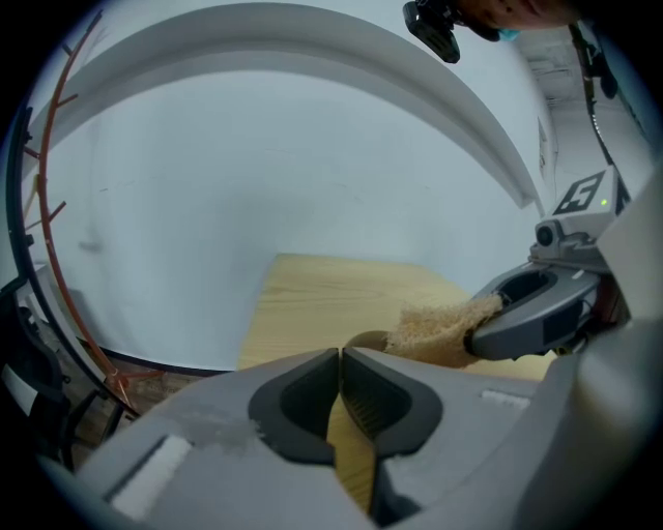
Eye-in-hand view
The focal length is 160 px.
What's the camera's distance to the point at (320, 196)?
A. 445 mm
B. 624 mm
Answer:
A
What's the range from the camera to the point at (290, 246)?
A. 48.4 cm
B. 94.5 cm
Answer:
A
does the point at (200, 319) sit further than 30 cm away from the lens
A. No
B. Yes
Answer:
B
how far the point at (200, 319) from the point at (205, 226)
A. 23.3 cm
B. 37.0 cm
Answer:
B
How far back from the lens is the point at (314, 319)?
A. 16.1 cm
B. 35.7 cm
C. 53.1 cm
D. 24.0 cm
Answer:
D
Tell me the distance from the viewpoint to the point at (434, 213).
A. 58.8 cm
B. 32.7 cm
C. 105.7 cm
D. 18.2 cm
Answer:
A
